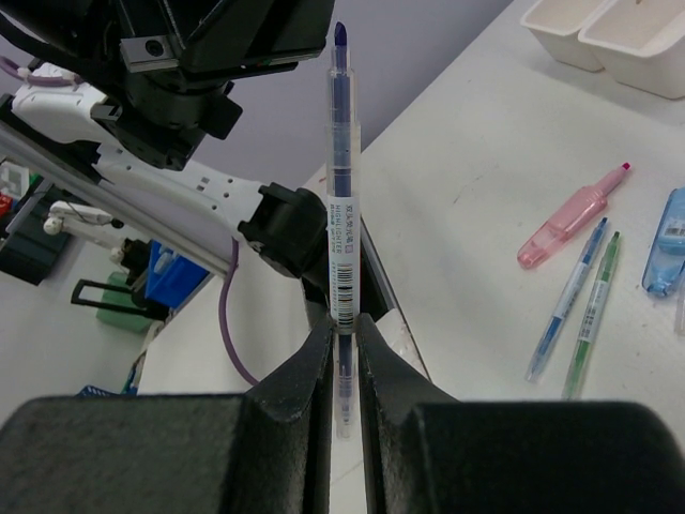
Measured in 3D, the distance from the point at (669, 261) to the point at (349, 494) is 31.1 cm.
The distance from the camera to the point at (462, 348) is 37.1 cm.
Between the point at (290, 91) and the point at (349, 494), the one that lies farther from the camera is the point at (290, 91).
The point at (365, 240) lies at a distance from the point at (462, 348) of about 22.8 cm.
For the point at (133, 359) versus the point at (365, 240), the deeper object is the point at (133, 359).
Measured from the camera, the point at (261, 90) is 65.7 cm away.
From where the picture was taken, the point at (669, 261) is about 27.8 cm away.
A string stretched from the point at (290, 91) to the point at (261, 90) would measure 4.5 cm.
